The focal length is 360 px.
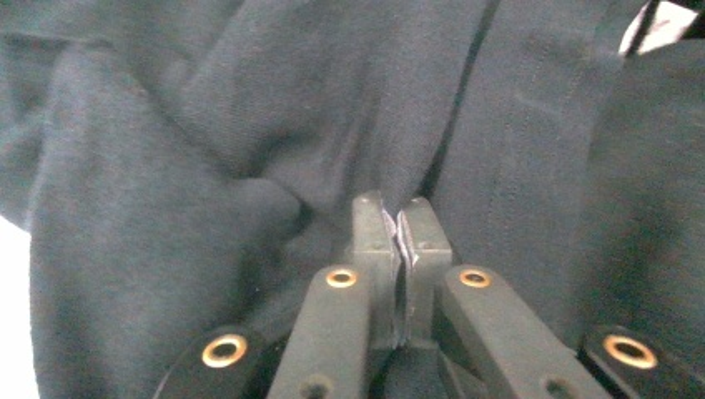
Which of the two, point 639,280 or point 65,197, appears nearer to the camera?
point 65,197

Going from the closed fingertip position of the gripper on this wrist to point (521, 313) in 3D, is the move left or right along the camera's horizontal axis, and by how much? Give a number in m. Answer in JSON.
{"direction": "right", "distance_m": 0.020}

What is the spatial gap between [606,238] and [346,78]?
16.6 centimetres

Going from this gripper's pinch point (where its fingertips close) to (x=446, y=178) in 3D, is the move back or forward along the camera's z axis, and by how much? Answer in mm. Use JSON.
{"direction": "forward", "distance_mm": 33}

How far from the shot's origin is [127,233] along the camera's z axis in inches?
4.24

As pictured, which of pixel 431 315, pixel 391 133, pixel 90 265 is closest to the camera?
pixel 431 315

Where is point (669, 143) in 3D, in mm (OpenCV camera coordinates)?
(190, -34, 215)

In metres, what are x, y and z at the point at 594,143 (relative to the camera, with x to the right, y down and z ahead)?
(0.153, -0.035, 0.228)

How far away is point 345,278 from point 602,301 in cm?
17.6

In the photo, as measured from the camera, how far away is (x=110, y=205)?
111 millimetres

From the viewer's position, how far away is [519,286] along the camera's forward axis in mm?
133

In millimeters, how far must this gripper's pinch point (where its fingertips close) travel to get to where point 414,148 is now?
39

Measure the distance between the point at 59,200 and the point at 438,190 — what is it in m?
0.131

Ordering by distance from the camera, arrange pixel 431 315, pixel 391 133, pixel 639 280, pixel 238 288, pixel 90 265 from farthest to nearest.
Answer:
pixel 639 280
pixel 391 133
pixel 238 288
pixel 90 265
pixel 431 315

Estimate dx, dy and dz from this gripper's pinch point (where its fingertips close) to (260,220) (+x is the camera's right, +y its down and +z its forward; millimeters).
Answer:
(-45, 1, 25)

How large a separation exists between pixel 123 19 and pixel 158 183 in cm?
10.1

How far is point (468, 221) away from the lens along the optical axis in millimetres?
139

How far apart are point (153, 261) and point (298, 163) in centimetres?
7.2

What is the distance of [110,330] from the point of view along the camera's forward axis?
3.98 inches

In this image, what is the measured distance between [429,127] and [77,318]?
13.2cm

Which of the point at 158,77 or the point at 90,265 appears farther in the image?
the point at 158,77

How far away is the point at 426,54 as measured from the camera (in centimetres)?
15.8

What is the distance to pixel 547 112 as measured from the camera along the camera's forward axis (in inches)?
6.05

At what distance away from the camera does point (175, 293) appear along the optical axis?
10.8cm

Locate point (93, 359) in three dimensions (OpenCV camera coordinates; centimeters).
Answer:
(-7.2, 4.5, 9.9)

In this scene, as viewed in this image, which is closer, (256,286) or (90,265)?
(90,265)

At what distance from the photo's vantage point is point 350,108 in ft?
0.537
